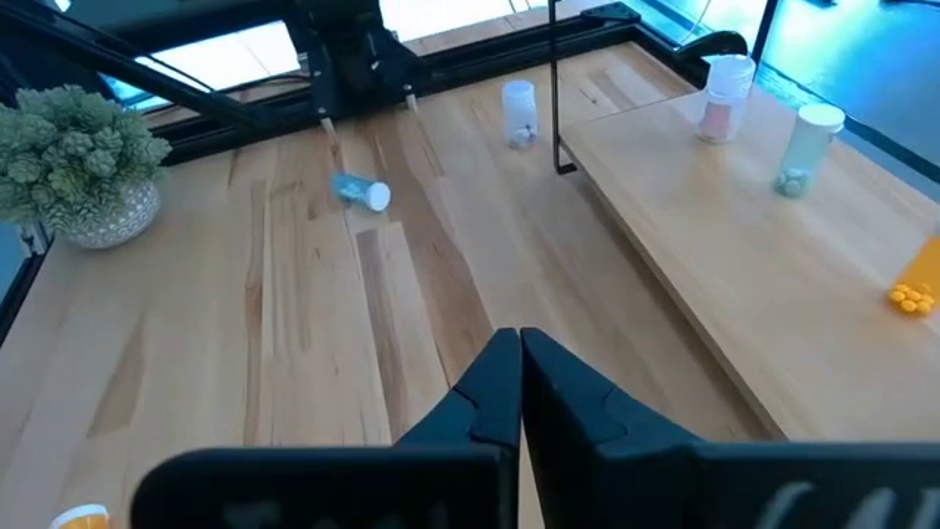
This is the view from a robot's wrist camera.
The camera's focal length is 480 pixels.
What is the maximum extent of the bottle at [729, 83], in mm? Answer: roughly 66mm
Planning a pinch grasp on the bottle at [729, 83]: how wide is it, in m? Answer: roughly 0.031m
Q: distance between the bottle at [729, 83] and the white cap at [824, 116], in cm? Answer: roughly 8.0cm
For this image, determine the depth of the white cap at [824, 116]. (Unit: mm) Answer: roughly 306mm
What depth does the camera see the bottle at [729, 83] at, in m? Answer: roughly 0.365m
